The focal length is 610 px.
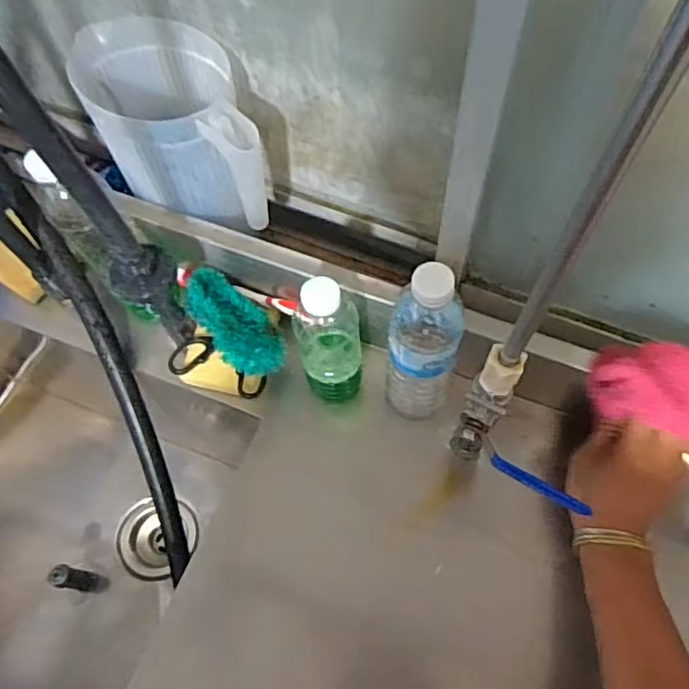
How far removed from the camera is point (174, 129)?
1.733 ft

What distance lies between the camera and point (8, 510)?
1.020 m

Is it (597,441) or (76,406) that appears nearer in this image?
(597,441)

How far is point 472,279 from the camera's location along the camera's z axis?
64.2cm

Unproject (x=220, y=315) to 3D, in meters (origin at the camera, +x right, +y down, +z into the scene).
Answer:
(-0.118, -0.027, 0.596)

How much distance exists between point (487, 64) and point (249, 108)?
28.4cm

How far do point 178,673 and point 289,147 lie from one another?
517mm

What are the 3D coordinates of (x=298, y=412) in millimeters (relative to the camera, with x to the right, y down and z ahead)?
(-48, 74, 654)

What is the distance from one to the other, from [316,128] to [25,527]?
842 mm

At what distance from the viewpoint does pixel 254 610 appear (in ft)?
1.965

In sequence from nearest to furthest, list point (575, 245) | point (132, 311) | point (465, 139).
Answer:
point (575, 245), point (465, 139), point (132, 311)

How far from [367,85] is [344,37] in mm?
45

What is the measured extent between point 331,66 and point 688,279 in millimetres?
364

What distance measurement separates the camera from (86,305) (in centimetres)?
62.3

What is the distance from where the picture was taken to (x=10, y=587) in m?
1.032

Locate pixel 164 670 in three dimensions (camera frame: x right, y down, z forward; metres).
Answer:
(-0.158, 0.288, 0.542)

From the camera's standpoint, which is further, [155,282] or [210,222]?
[210,222]

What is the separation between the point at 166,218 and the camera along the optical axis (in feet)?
1.989

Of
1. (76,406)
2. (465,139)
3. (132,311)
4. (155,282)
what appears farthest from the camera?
(76,406)

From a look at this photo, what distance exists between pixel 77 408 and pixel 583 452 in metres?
0.863

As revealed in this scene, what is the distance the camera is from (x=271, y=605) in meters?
0.611

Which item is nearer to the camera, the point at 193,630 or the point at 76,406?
the point at 193,630

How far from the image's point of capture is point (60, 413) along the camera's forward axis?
105.2 centimetres
